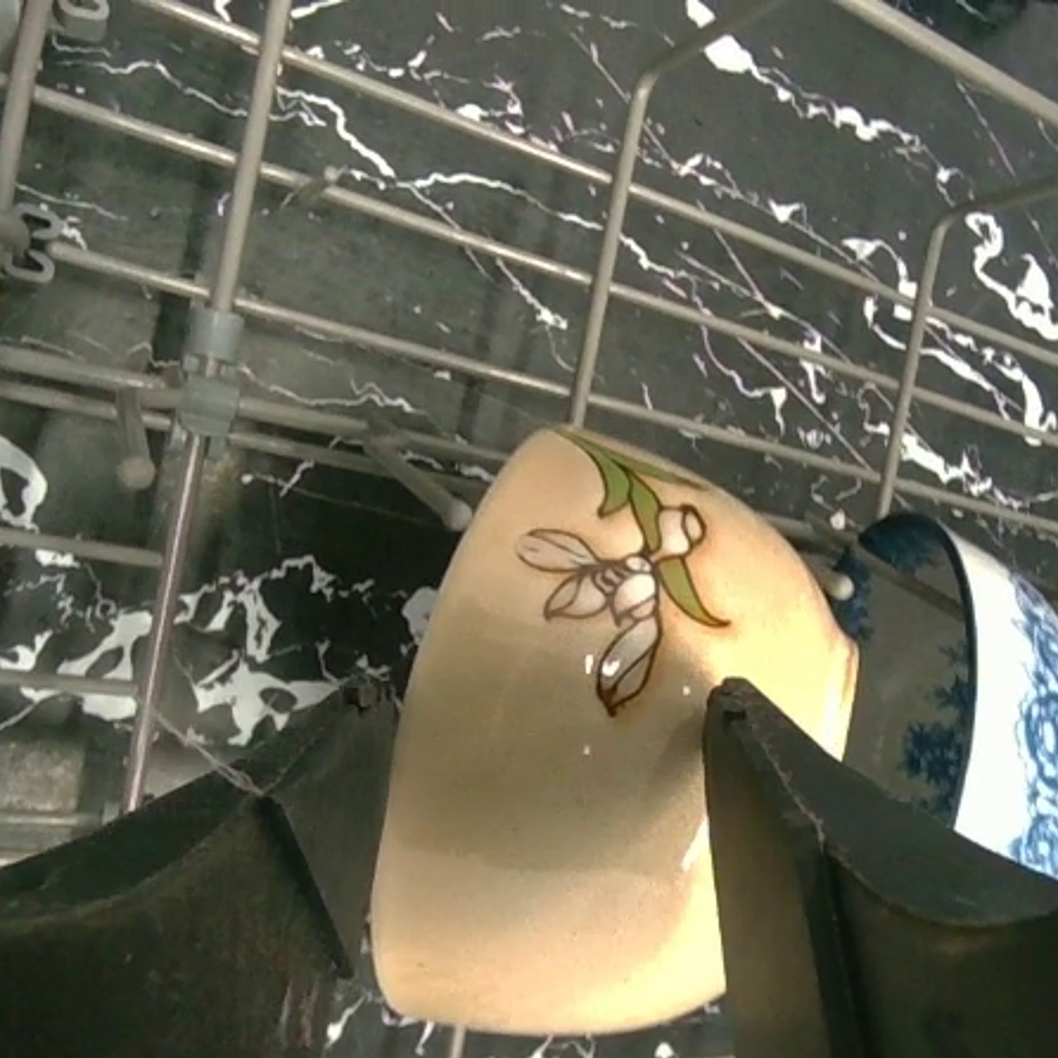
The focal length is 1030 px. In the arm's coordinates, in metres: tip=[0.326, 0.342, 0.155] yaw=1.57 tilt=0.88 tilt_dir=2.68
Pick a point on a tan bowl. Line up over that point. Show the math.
Tan bowl: pixel (610, 786)
Going straight down, the gripper lands at: (525, 693)
Gap right in the picture ≈ 0.011 m
Gap up in the picture ≈ -0.015 m
Picture right, in the arm's axes = (cos(yaw), sin(yaw)) = (cos(1.57), sin(1.57)) = (0.001, 1.000)
Picture up, in the arm's axes = (-sin(yaw), cos(yaw)) = (-1.000, 0.001)
Move = gap right · picture right + gap up · picture up = 0.011 · (0.001, 1.000) + (-0.015) · (-1.000, 0.001) = (0.015, 0.011) m
New position = tip + move = (0.326, 0.342) + (0.015, 0.011) = (0.341, 0.353) m
Distance to move = √(0.015² + 0.011²) = 0.019 m
Already lined up (within 0.02 m)? 0.019 < 0.02, so yes
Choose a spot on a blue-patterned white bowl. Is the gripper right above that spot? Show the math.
Blue-patterned white bowl: pixel (999, 715)
Going straight down, the gripper lands at: (525, 693)
Gap right in the picture ≈ 0.103 m
Gap up in the picture ≈ -0.016 m
Picture right, in the arm's axes = (cos(yaw), sin(yaw)) = (cos(1.57), sin(1.57)) = (0.001, 1.000)
Picture up, in the arm's axes = (-sin(yaw), cos(yaw)) = (-1.000, 0.001)
Move = gap right · picture right + gap up · picture up = 0.103 · (0.001, 1.000) + (-0.016) · (-1.000, 0.001) = (0.016, 0.103) m
New position = tip + move = (0.326, 0.342) + (0.016, 0.103) = (0.342, 0.445) m
Distance to move = √(0.016² + 0.103²) = 0.104 m
Lined up (within 0.02 m)? 0.104 ≥ 0.02, so no
